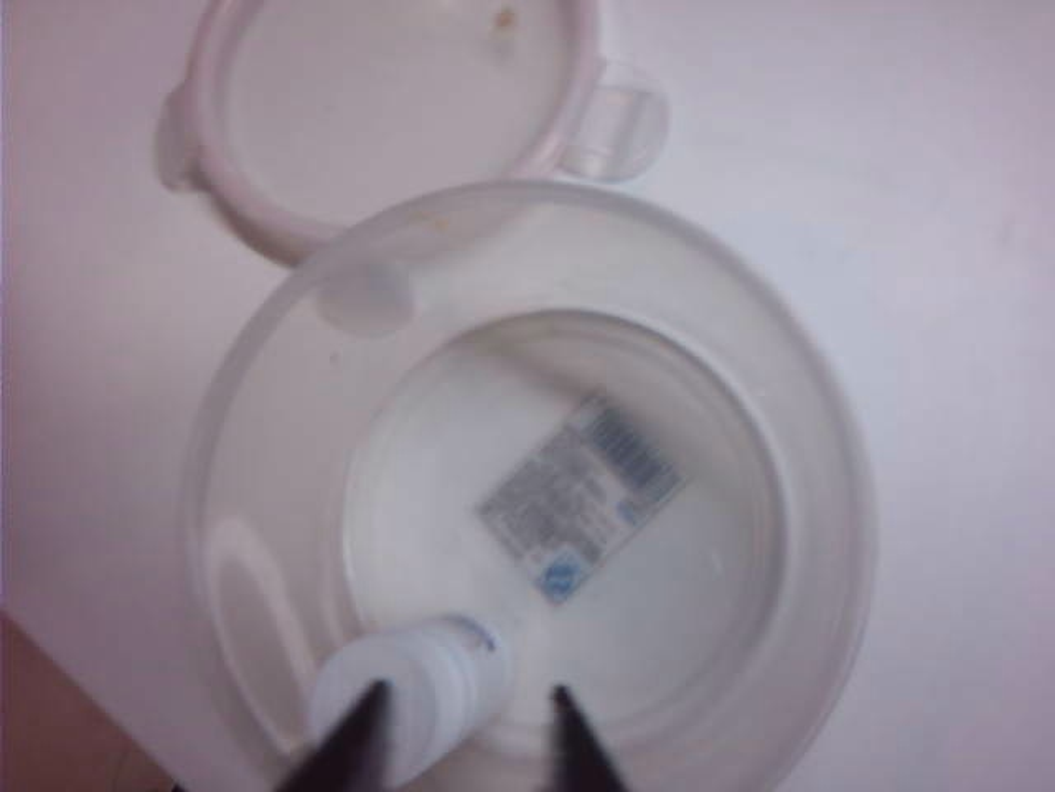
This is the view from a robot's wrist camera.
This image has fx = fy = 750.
Turning the picture 90 degrees anticlockwise into portrait, which half would hold the lid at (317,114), the bottom or top?
Options: bottom | top
-> bottom
Sorting the image centre and the lid by x descending, which comes first, the object or the centre?
Options: the centre | the object
-> the centre
